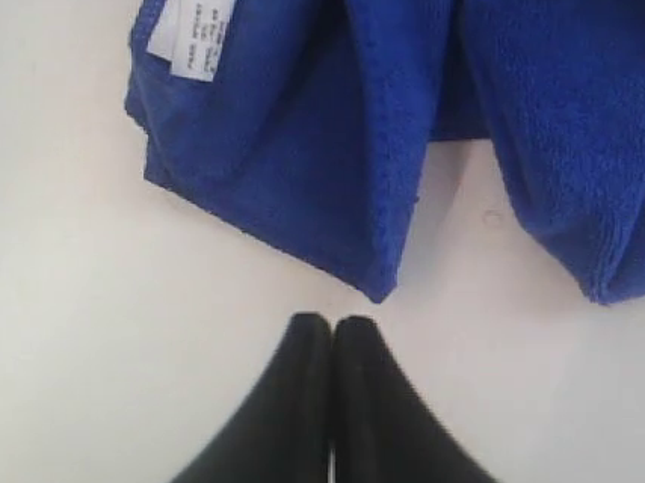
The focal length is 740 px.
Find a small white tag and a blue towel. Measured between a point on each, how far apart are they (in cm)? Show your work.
Small white tag: at (189, 33), depth: about 20.1 cm
Blue towel: at (425, 2), depth: about 20.1 cm
Offset in the image plane: about 6.4 cm
Depth offset = 20.1 - 20.1 = 0.0 cm
Distance = sqrt(offset in the image plane^2 + depth offset^2) = sqrt(6.4^2 + 0.0^2) = 6.4 cm
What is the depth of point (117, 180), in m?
0.232
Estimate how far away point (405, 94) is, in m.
0.195
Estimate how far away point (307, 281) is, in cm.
21.8
